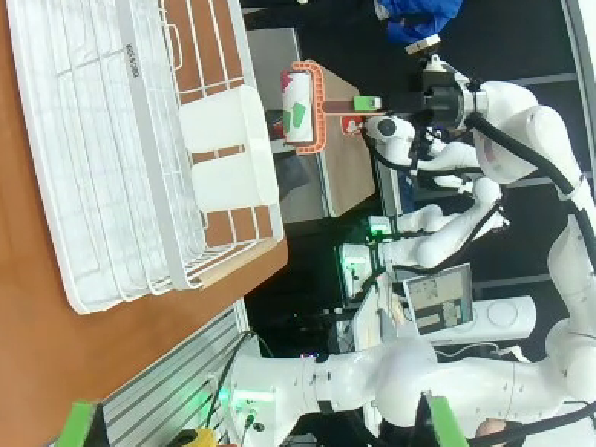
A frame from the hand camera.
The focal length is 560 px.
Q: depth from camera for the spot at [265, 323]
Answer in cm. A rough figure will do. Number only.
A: 216
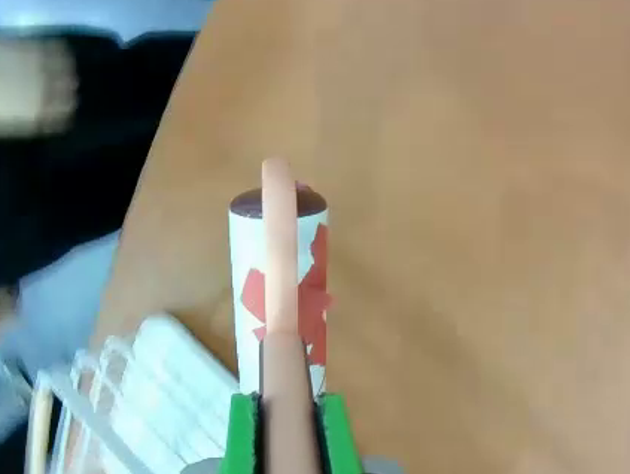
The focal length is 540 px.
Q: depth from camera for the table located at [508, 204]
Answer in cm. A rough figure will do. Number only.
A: 31
